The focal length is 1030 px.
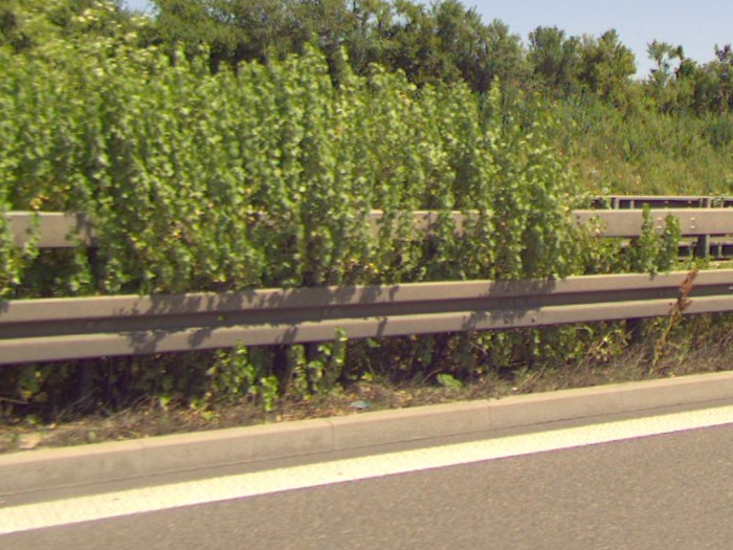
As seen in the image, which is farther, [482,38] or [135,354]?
[482,38]

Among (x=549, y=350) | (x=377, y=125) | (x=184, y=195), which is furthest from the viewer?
(x=549, y=350)

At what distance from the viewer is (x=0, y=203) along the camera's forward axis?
6.17m

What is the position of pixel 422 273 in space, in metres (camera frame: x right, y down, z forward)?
(0.35, -0.01, 6.38)

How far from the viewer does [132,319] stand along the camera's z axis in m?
5.66

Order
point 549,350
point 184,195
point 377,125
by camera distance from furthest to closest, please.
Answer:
1. point 549,350
2. point 377,125
3. point 184,195

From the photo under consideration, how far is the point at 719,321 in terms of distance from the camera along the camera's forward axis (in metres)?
8.98

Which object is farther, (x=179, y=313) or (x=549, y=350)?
(x=549, y=350)

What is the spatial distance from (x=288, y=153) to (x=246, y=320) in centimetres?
94

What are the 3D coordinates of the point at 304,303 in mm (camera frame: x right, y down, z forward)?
(-356, 152, 6098)

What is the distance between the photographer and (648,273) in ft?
23.7

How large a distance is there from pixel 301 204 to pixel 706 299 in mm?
3323

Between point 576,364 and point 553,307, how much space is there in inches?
15.8

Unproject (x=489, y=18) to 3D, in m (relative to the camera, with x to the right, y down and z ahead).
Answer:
(4.60, -9.17, 37.51)

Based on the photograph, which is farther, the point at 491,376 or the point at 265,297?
the point at 491,376

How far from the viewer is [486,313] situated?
6.57 m

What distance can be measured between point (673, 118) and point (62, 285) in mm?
39069

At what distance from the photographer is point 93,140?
566cm

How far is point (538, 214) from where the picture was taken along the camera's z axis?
21.4 ft

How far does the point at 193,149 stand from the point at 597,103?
3637 centimetres

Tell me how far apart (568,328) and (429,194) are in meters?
1.40

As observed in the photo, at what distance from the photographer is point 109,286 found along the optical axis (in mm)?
5528

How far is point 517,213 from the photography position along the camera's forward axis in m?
6.65
